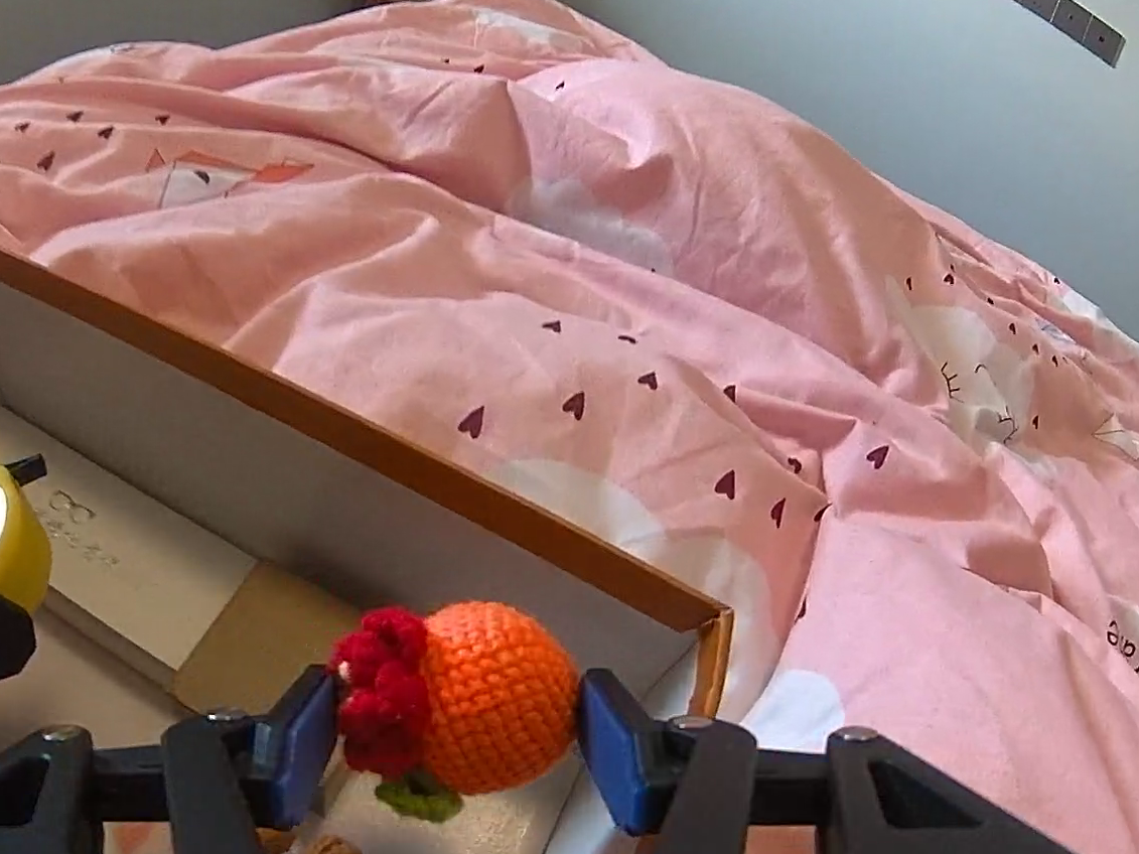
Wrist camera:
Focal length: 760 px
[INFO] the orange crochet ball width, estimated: 2.6 centimeters
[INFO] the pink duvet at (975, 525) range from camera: 34.6 centimeters
